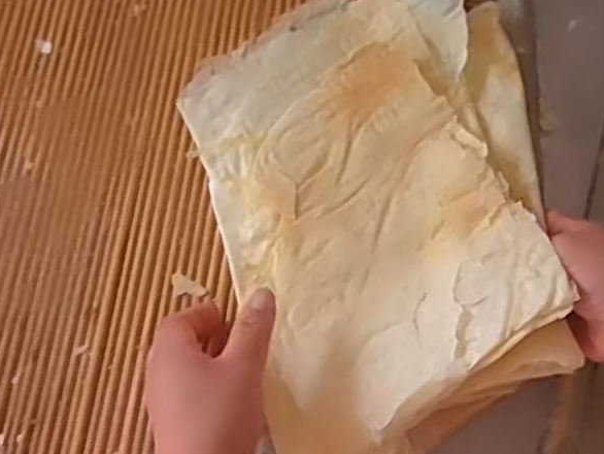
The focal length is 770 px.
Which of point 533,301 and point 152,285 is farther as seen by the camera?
point 152,285

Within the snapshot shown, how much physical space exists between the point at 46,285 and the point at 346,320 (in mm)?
222

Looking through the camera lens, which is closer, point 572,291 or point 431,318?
point 572,291

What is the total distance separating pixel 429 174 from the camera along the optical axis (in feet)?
1.745

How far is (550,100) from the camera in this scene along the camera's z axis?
60.6cm

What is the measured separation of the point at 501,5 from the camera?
1.997ft

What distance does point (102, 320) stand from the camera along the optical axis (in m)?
0.560

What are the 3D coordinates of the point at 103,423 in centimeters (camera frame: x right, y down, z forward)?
(-13.4, 13.4, 53.8)

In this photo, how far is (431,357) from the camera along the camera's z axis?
453 mm

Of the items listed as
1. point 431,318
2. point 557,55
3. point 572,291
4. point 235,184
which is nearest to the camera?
point 572,291

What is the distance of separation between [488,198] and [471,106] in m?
0.090

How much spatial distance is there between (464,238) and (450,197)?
39 mm

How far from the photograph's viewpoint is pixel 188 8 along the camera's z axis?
63.1 cm

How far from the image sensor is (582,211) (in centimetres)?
56.8

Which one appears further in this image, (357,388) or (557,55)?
(557,55)

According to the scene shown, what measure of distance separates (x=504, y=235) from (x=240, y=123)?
21.5 cm

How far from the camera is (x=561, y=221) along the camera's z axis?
502 millimetres

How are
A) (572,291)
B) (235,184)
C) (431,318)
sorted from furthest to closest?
(235,184) > (431,318) > (572,291)

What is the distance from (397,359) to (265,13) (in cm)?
31.2

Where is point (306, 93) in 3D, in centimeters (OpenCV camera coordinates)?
(0.4, -10.0, 58.1)

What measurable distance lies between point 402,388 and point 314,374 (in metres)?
0.062

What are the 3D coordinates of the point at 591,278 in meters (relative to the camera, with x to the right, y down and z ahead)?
(0.168, 0.030, 0.433)

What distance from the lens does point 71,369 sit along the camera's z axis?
1.802 feet
